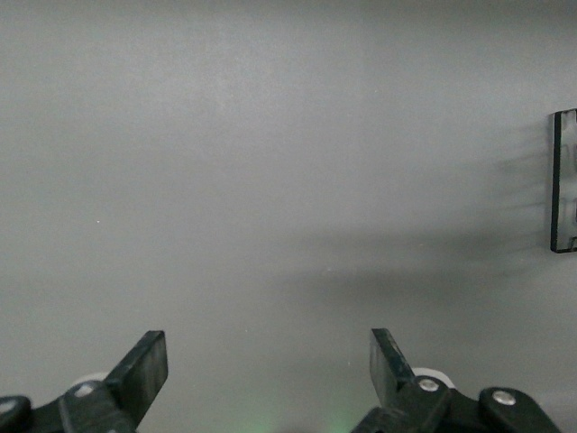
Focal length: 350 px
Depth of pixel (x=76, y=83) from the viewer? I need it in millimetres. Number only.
526
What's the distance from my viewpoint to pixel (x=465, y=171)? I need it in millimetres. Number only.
549
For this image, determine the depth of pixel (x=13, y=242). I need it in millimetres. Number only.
579
